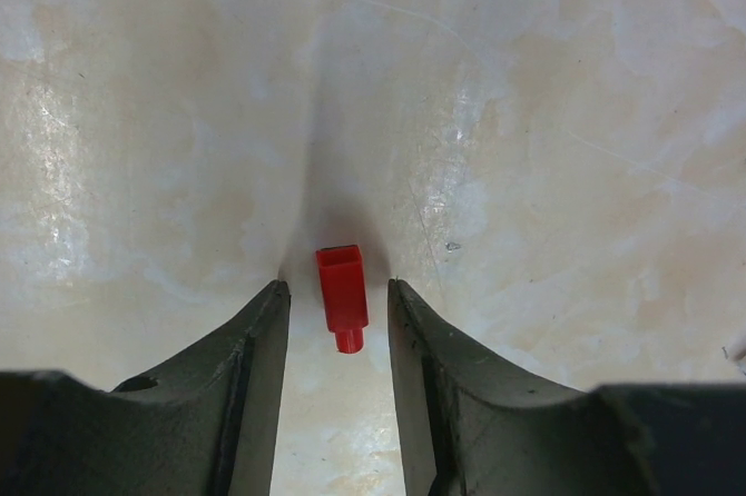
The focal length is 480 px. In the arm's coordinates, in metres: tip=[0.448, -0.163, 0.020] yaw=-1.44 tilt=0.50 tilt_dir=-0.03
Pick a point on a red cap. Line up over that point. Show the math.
Red cap: at (340, 259)
Spot straight below the gripper: (336, 291)
Offset right in the picture ≈ 0.001 m
Offset up in the picture ≈ 0.012 m
Picture right, in the arm's axes = (cos(yaw), sin(yaw)) = (cos(-1.44), sin(-1.44)) = (0.130, -0.991)
Picture up, in the arm's axes = (-sin(yaw), cos(yaw)) = (0.991, 0.130)
Move = offset right × picture right + offset up × picture up = 0.001 × (0.130, -0.991) + 0.012 × (0.991, 0.130) = (0.012, 0.001) m
Target = tip + move = (0.448, -0.163) + (0.012, 0.001) = (0.460, -0.162) m
Length of the move = √(0.012² + 0.001²) = 0.012 m
Lined up to begin with (within 0.02 m)? 0.012 < 0.02, so yes
